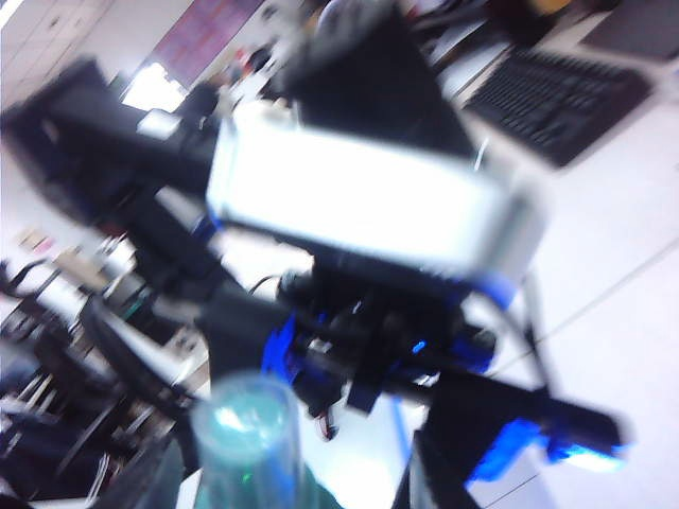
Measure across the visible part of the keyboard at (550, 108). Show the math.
Actual size: about 13.8 cm
Opposite edges: (527, 145), (581, 59)
Size in the image = sqrt((581 - 527)^2 + (145 - 59)^2) = 102 px
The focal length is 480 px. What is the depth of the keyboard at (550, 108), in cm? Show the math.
Distance = focal length * actual size / size in the image = 480 * 13.8 / 102 = 64.9 cm
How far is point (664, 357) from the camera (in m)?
0.341
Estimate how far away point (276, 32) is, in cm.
477.8
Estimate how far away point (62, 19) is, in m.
4.809
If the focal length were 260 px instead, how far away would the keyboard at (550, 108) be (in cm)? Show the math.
Distance = focal length * actual size / size in the image = 260 * 13.8 / 102 = 35.2 cm
